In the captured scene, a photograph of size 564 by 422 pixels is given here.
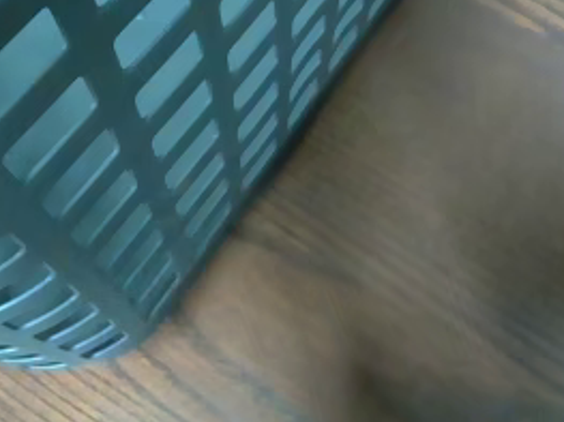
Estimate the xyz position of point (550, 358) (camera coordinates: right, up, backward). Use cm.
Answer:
(12.0, -6.6, -30.6)

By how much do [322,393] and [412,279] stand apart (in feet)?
0.221

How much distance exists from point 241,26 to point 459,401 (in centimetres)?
19.0

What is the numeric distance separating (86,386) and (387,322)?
0.456 ft

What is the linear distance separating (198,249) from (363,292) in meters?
0.082

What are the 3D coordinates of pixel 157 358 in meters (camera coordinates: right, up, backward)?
(-0.056, -0.067, -0.322)

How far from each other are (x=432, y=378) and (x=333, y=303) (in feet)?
0.183

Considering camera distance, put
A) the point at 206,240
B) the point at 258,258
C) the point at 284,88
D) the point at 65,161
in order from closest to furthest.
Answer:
the point at 65,161
the point at 284,88
the point at 206,240
the point at 258,258

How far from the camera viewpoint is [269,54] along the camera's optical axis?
242 mm

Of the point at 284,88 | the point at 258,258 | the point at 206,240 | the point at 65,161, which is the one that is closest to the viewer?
the point at 65,161

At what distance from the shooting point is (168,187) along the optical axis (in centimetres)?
23.0

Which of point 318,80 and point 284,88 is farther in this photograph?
point 318,80

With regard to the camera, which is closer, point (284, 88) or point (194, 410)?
point (284, 88)

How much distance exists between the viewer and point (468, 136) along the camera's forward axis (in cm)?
35.7

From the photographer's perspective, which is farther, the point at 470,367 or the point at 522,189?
the point at 522,189

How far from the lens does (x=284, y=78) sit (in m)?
0.269

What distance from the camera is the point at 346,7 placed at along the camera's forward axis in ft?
0.955

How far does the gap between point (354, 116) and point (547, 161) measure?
10.1cm

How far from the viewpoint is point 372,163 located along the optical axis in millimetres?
354

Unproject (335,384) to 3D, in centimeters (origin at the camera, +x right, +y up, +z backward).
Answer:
(2.4, -7.7, -31.0)

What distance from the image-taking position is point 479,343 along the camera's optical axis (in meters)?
0.312

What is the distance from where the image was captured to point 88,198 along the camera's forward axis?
0.189 meters

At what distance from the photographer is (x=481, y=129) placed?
1.172 feet
